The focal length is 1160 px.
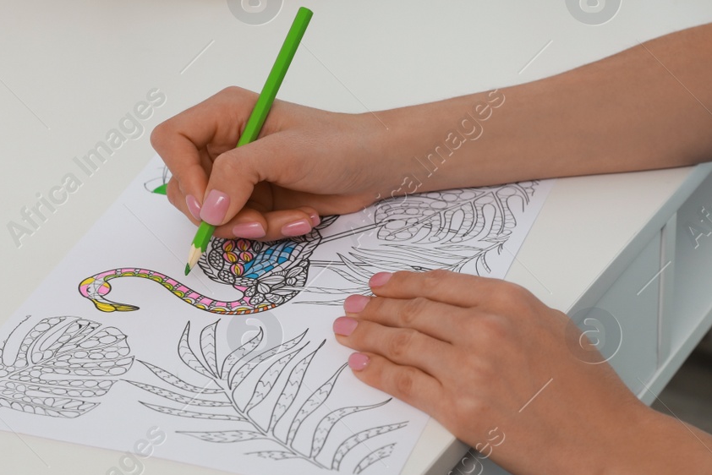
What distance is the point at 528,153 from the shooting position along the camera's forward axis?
29.3 inches

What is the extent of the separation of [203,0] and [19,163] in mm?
262

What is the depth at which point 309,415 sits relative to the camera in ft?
1.96

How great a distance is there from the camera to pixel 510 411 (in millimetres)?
589

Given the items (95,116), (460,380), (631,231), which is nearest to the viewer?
(460,380)

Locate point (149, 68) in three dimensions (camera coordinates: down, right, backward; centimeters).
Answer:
(-13, -16, -91)

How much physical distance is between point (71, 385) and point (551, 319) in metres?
0.26

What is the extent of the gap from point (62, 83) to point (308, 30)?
0.20m

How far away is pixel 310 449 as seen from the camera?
578 millimetres

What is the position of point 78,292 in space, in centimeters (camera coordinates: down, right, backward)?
(3, -16, -69)

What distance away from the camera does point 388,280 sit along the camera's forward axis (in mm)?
654

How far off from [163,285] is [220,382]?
0.10 metres

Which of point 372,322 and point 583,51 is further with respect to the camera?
point 583,51

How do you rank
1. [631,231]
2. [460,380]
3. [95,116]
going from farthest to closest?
[95,116]
[631,231]
[460,380]

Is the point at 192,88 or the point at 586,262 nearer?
the point at 586,262

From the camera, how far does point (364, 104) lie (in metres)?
0.83

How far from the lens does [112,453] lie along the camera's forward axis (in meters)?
0.59

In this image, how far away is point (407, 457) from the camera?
22.4 inches

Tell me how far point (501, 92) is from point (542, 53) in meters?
0.13

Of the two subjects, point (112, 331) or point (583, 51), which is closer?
point (112, 331)

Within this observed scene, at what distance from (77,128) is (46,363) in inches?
9.9

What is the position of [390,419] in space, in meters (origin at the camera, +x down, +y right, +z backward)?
(0.09, 0.02, -0.59)

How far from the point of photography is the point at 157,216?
2.45ft
